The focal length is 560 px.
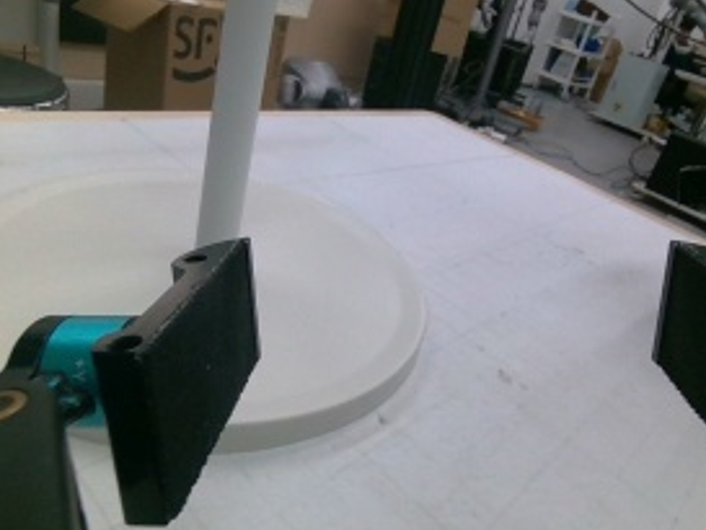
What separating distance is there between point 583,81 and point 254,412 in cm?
562.3

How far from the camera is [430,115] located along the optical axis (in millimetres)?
710

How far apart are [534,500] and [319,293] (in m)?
0.131

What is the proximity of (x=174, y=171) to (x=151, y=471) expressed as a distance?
0.993 feet

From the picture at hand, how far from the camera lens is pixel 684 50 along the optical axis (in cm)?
463.8

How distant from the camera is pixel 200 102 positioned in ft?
5.991

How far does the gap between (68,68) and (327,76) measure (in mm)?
1088

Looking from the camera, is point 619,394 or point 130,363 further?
point 619,394

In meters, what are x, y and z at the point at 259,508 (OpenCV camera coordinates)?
(-0.029, 0.076, 0.182)

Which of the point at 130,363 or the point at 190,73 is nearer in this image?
the point at 130,363

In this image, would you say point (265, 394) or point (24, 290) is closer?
point (265, 394)

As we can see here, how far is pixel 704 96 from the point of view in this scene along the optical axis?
14.695ft

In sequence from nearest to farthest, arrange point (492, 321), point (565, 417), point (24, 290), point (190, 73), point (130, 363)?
1. point (130, 363)
2. point (24, 290)
3. point (565, 417)
4. point (492, 321)
5. point (190, 73)

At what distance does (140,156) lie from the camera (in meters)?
0.388

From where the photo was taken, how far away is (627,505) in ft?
0.701

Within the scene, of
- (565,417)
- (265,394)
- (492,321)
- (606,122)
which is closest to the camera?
(265,394)

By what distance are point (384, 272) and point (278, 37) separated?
1870mm

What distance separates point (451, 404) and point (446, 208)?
0.227m

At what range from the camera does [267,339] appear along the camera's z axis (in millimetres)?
236

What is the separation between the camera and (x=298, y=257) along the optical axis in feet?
0.981

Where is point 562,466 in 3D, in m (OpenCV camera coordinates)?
(0.086, 0.082, 0.224)

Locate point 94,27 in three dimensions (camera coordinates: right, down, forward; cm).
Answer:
(-108.6, -100.6, 243.4)

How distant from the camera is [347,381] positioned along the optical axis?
225mm
